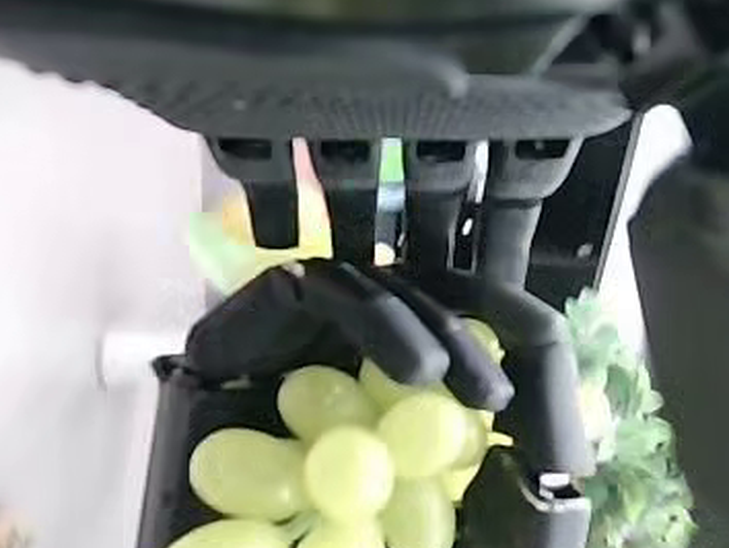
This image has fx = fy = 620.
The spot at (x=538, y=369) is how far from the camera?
Approx. 0.16 m.
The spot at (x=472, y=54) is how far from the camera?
Approx. 0.06 m.
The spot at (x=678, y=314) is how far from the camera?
Approx. 0.07 m.
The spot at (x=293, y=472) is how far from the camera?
Approx. 0.13 m.
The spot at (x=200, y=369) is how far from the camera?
Approx. 0.16 m.
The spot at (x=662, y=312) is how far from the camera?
Approx. 0.07 m.
